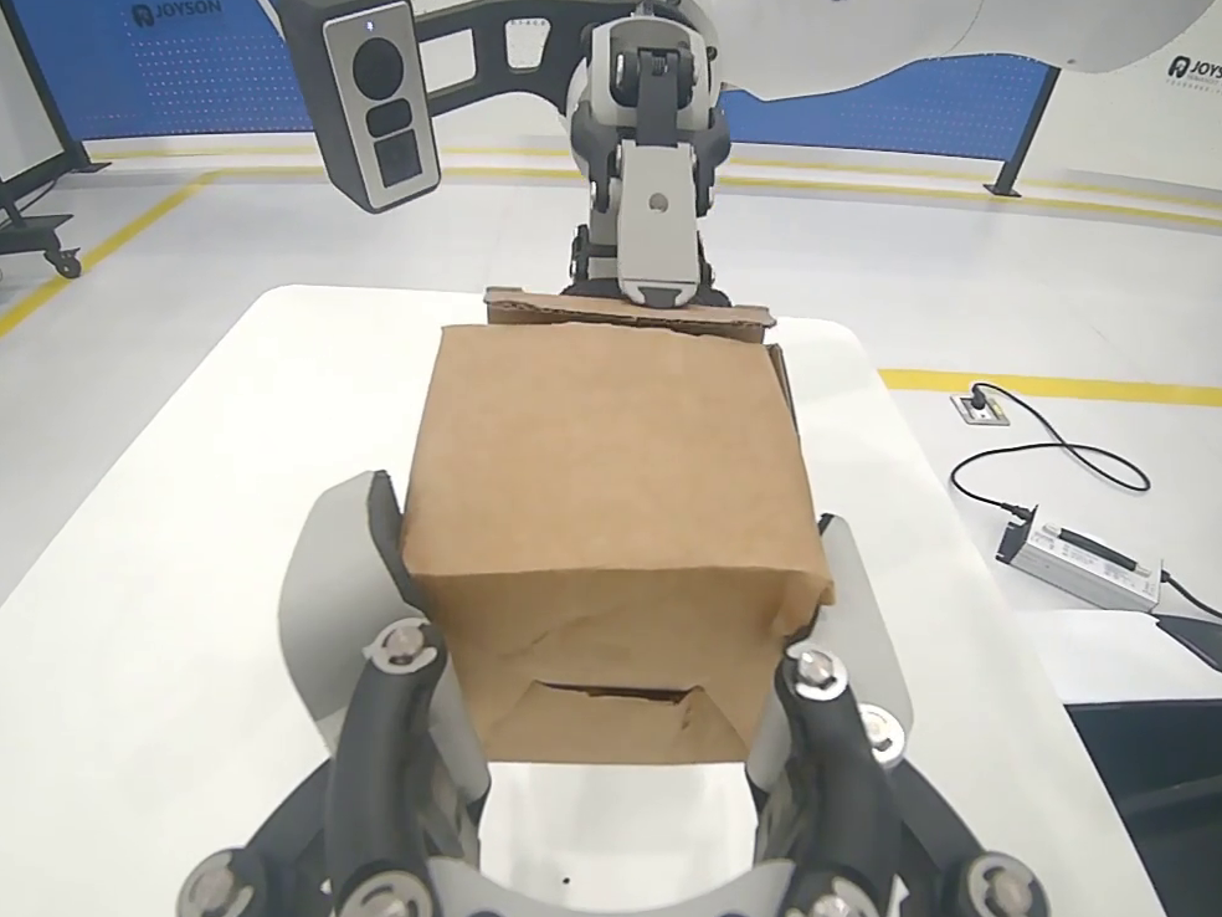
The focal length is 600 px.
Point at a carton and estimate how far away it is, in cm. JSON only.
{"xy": [612, 490], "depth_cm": 10.9}
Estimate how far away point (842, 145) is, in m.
2.693
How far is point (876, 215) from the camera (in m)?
2.491
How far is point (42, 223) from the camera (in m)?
2.030
